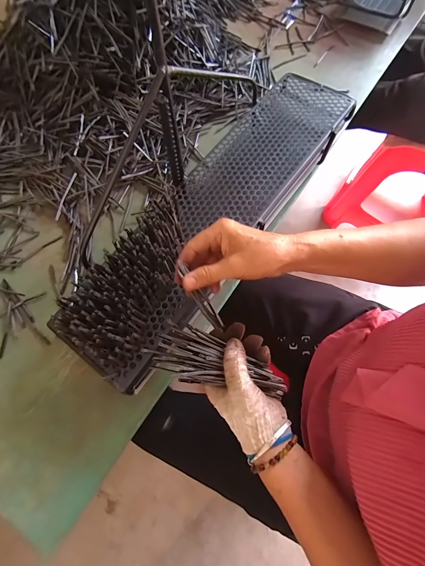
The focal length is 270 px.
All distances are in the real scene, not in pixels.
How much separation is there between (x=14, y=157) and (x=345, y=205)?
1053 mm

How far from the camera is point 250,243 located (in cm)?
28.0

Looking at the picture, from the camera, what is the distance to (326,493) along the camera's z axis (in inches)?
10.73

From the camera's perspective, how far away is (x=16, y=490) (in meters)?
0.359

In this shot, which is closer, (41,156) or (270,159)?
(270,159)

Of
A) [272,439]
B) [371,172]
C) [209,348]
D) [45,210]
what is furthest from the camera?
[371,172]

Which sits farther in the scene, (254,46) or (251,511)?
(254,46)

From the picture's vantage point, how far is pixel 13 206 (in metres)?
0.513

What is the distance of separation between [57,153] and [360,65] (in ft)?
2.377

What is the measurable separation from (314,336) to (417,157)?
0.714 meters

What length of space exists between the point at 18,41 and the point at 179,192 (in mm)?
485

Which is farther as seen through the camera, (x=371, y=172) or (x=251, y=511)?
(x=371, y=172)

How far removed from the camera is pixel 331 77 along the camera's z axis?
0.641 metres

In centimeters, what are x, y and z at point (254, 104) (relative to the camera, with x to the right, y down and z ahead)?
(7.7, -32.3, 49.3)

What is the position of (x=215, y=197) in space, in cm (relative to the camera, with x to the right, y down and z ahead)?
(0.4, -13.3, 42.2)

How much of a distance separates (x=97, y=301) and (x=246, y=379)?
0.199 m

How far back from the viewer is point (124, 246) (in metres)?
0.358

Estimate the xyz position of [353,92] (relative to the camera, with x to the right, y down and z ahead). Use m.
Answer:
(0.326, -0.443, 0.631)

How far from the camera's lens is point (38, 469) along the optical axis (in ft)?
1.209

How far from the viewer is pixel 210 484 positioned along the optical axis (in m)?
0.448

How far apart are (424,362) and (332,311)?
231 millimetres

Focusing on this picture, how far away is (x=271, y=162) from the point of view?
17.35 inches

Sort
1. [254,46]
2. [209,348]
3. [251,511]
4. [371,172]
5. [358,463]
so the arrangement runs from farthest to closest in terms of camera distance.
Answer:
1. [371,172]
2. [254,46]
3. [251,511]
4. [209,348]
5. [358,463]
